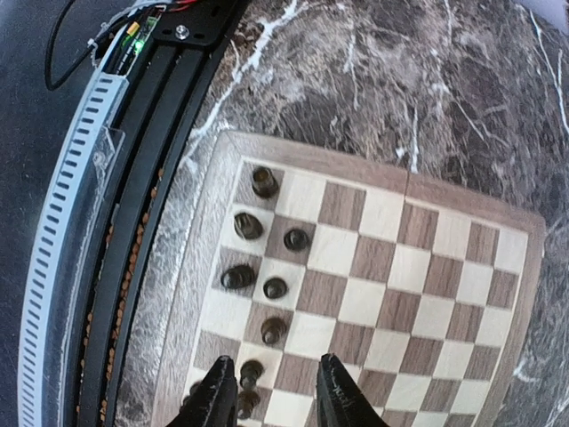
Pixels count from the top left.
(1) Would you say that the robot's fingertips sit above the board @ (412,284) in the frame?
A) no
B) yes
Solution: A)
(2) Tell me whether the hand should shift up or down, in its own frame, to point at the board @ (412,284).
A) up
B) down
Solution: B)
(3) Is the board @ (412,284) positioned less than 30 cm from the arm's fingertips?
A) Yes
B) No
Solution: A)
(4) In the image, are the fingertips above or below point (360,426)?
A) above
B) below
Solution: A)
